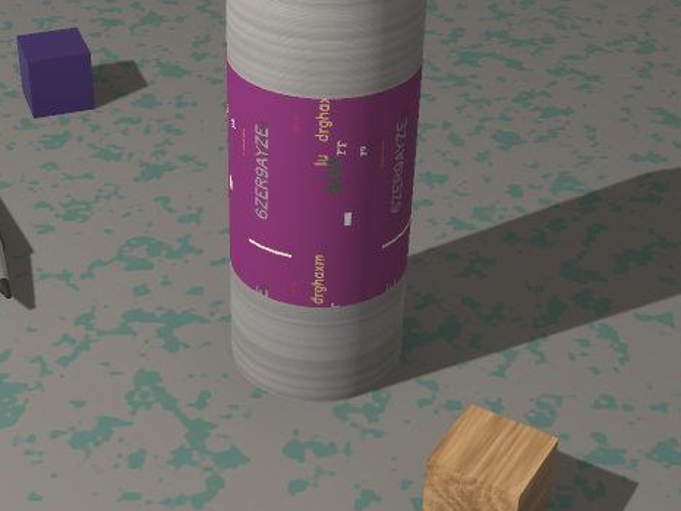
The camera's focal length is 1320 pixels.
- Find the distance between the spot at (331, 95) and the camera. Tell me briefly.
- 38.3 cm.
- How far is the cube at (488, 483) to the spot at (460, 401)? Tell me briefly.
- About 7.4 cm.
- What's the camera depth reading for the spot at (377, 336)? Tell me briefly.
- Its depth is about 44.2 cm.
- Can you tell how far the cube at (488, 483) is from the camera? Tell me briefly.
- 37.9 cm.
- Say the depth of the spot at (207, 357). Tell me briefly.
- Its depth is about 46.5 cm.
